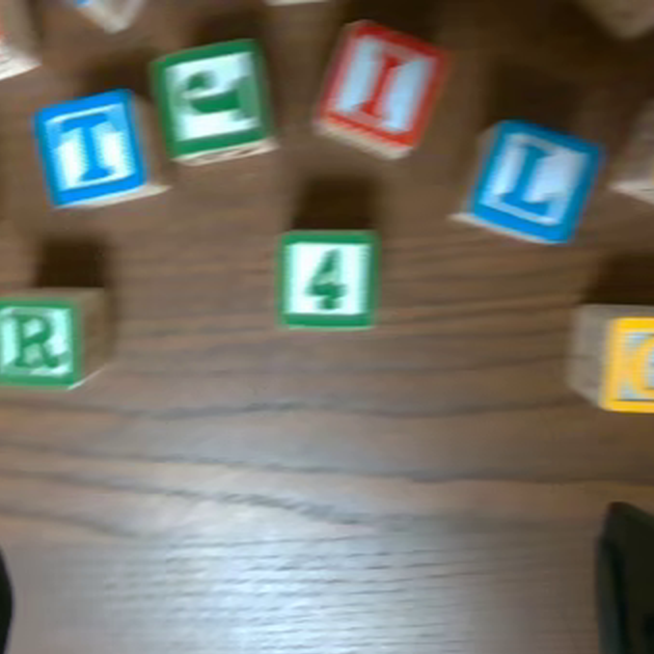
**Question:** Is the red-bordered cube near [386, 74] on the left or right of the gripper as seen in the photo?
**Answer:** From what I can see, right.

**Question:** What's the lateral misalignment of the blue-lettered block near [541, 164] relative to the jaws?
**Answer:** Just about 75 millimetres right.

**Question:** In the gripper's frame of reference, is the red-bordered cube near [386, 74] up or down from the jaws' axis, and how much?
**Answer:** You'd move 67 millimetres up.

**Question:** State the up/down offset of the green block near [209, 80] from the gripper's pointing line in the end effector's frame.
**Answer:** Around 65 millimetres up, I think.

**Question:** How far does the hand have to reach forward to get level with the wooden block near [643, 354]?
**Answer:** Close to 103 millimetres.

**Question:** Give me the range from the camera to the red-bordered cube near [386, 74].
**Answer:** It's 183 millimetres away.

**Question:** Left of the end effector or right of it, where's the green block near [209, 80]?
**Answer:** That's left.

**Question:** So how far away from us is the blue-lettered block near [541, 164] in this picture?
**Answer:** Its depth is about 184 millimetres.

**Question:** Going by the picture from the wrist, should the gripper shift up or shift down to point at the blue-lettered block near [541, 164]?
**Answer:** Direction: up.

